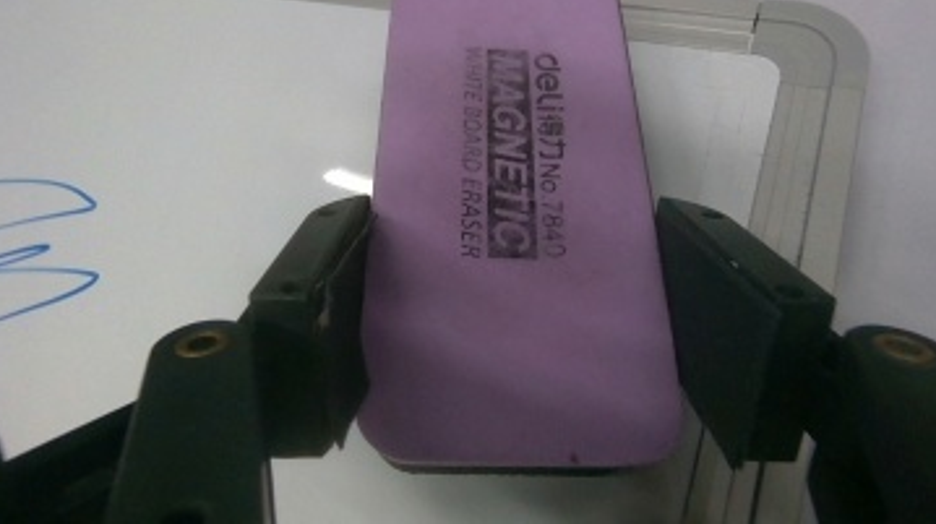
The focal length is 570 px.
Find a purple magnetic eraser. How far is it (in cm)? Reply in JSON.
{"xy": [520, 355], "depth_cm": 8.1}
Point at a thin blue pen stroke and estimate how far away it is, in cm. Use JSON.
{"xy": [6, 264], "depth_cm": 17.2}
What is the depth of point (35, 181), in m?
0.186
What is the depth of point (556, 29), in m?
0.102
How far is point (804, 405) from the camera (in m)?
0.067
